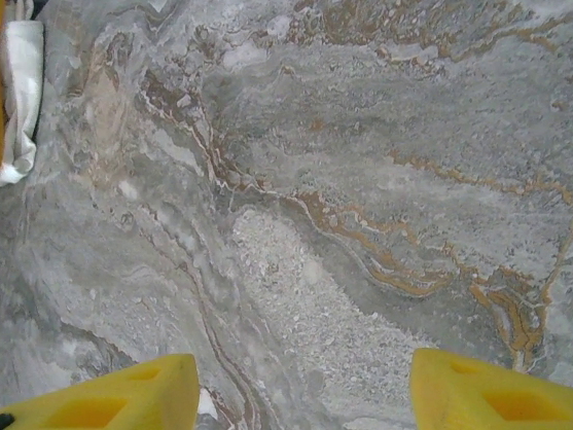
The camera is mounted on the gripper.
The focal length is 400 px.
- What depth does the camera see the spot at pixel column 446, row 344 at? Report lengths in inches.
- 6.1 in
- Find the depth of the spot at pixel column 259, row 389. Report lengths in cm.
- 22.3 cm
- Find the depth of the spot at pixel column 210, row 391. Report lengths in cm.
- 25.3 cm
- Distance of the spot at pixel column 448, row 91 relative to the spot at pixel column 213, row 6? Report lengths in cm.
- 17.5 cm
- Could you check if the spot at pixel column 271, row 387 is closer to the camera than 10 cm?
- nope
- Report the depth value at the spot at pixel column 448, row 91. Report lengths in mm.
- 157 mm
